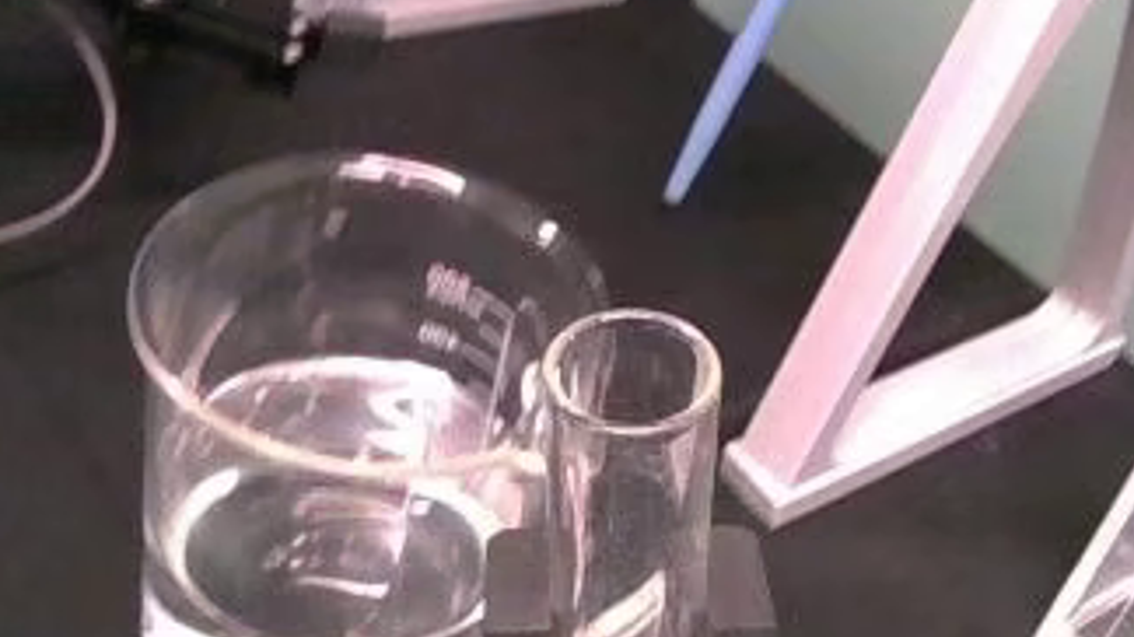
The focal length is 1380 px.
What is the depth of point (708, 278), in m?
0.502
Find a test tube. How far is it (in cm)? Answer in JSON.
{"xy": [628, 628], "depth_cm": 13.8}
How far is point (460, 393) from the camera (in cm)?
33.1
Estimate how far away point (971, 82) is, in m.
0.347
